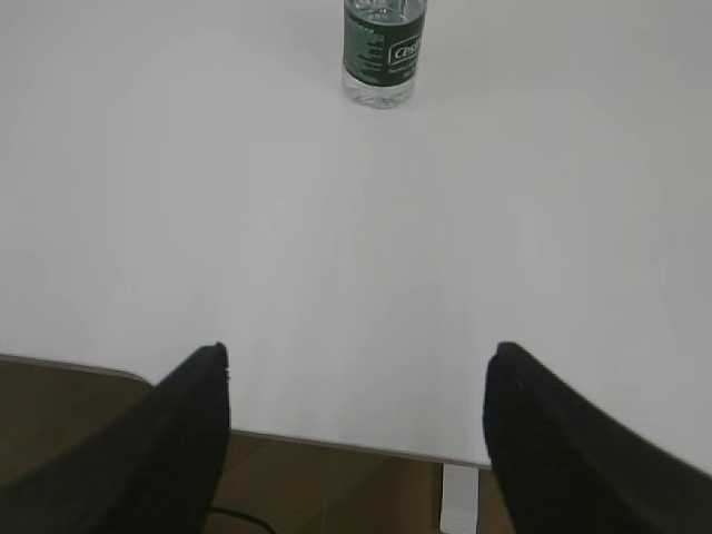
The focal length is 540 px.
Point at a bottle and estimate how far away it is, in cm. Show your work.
Pixel: (384, 28)
Opposite edges: (344, 52), (418, 55)
Apparent size = √((418 − 344)² + (55 − 52)²) = 74 px
Real size ≈ 5.4 cm
Distance = focal length × real size / apparent size = 540 × 5.4 / 74 = 39.4 cm
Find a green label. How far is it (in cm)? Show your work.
Pixel: (379, 50)
Opposite edges: (344, 46), (418, 51)
Apparent size = √((418 − 344)² + (51 − 46)²) = 74 px
Real size ≈ 5.4 cm
Distance = focal length × real size / apparent size = 540 × 5.4 / 74 = 39.4 cm
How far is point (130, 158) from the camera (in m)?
0.404
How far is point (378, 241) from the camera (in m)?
0.377
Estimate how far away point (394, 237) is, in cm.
37.9
